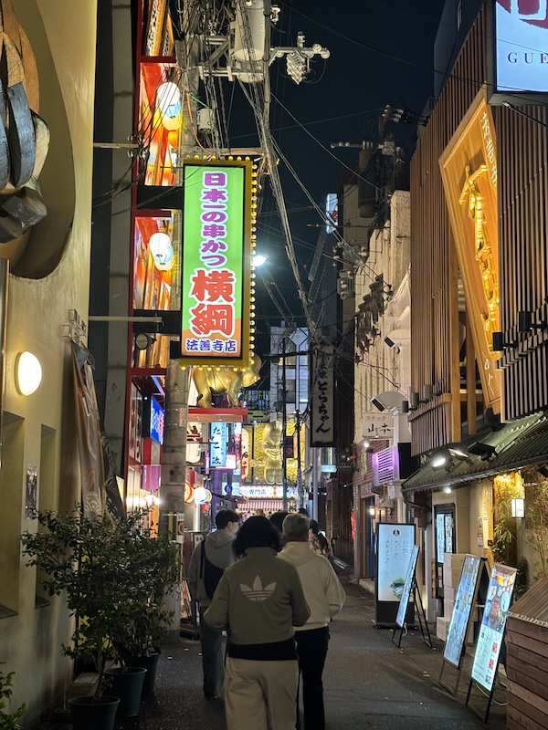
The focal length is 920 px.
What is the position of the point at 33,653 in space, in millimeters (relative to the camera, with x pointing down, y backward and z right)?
(2701, -8609, -2249)

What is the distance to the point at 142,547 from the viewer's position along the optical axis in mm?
9156

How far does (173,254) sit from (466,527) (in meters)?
8.13

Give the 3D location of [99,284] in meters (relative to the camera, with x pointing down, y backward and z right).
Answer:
(-1.53, -17.41, -3.30)

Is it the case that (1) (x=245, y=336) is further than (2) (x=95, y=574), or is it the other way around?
(1) (x=245, y=336)

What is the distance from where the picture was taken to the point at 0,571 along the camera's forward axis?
26.5ft

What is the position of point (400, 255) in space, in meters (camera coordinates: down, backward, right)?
(-3.25, -27.19, 3.73)

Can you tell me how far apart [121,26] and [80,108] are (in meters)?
6.75

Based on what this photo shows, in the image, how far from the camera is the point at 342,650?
15430 mm

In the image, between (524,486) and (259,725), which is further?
(524,486)

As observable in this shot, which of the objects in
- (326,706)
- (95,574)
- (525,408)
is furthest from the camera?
(525,408)

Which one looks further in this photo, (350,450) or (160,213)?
(350,450)

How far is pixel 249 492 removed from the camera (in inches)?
3120

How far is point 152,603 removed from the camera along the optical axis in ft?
30.5

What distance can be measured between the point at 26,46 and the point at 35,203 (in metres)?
1.76

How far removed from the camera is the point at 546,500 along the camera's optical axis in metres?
13.3

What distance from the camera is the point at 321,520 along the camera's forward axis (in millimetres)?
60969

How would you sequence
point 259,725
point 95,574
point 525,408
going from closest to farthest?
point 259,725 → point 95,574 → point 525,408

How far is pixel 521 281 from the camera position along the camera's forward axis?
1293cm

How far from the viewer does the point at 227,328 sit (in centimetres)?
1534

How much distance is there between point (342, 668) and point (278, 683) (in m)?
7.36

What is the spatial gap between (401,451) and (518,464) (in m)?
12.8

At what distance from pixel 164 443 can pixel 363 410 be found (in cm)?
2011
